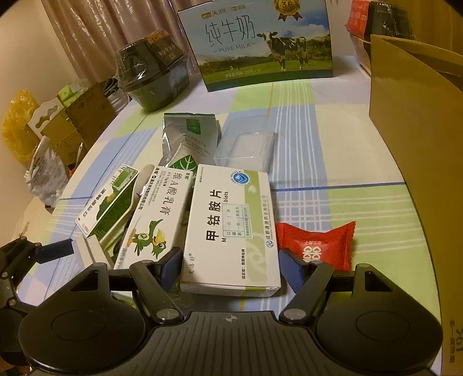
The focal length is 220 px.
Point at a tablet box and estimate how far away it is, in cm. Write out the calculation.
Location: (233, 226)
Edge pixels: (188, 227), (275, 238)
Size in pixels = sqrt((275 - 188)^2 + (238 - 227)^2) = 88 px
True size ≈ 6.2 cm
Distance from the camera = focal length * true size / size in pixels = 220 * 6.2 / 88 = 15.5 cm
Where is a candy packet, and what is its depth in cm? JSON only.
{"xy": [317, 246], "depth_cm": 15.3}
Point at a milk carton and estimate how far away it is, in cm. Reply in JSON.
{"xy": [257, 40], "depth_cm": 32.3}
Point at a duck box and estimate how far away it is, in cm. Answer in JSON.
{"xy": [155, 220], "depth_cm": 16.1}
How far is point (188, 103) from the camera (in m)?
0.424
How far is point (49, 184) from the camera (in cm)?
81.8
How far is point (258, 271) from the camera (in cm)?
13.1
